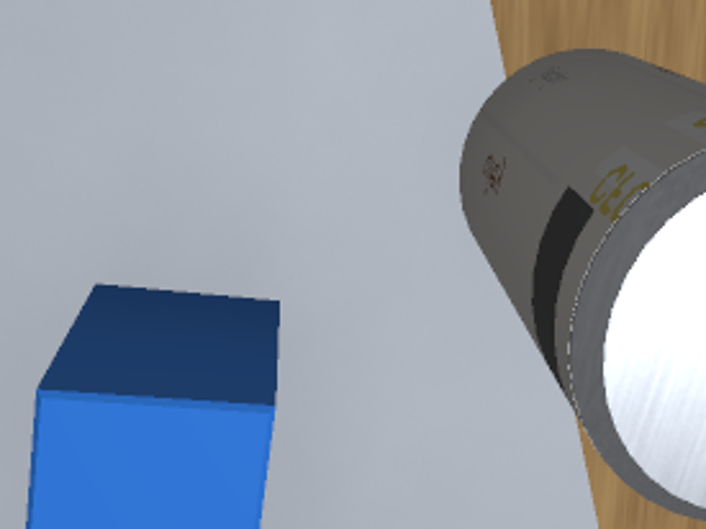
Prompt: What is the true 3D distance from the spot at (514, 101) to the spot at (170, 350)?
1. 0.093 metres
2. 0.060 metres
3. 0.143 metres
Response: 1. 0.093 metres

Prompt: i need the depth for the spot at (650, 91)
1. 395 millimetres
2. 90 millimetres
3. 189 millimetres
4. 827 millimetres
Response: 3. 189 millimetres

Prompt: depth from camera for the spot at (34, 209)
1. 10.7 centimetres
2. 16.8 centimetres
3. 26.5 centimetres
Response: 3. 26.5 centimetres

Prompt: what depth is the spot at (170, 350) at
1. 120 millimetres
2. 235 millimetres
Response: 2. 235 millimetres

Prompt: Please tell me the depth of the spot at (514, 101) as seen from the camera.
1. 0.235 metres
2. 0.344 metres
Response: 1. 0.235 metres

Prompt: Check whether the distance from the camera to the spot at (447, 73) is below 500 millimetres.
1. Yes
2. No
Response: 1. Yes

